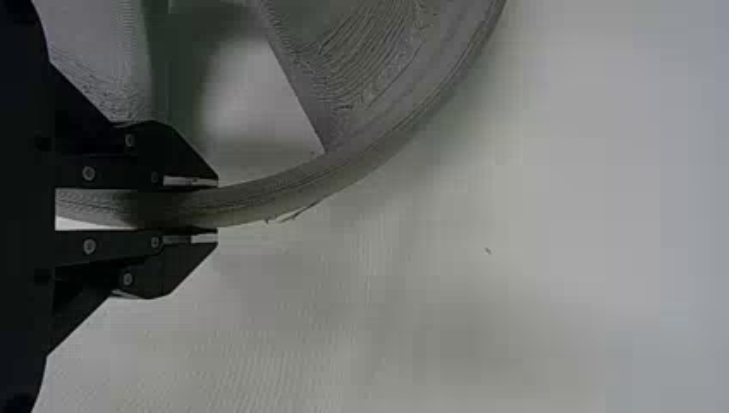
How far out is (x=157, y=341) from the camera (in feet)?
0.612

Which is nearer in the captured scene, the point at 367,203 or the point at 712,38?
the point at 367,203

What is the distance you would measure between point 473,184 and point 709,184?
143 millimetres

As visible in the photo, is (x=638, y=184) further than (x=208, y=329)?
Yes

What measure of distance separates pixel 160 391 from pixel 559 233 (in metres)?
0.227

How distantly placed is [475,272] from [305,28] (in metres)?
0.156

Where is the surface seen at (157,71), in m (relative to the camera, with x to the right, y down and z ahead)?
(-0.105, -0.070, 0.186)

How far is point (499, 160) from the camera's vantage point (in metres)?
0.206

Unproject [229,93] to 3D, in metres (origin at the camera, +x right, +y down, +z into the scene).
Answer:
(-0.071, -0.061, 0.193)

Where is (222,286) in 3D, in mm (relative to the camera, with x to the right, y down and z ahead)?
(-74, 39, 190)

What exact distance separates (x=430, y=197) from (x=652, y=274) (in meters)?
0.137

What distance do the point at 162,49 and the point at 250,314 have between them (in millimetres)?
143

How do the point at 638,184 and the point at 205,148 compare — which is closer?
the point at 205,148

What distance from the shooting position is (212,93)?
0.192 metres

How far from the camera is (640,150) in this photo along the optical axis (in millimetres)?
213

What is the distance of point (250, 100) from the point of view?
0.193m

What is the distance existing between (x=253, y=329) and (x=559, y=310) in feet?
0.545

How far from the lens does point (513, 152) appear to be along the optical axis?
207 mm

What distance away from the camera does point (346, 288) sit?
196mm

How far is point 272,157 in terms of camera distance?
0.193 m

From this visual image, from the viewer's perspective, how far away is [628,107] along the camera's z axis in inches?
8.42
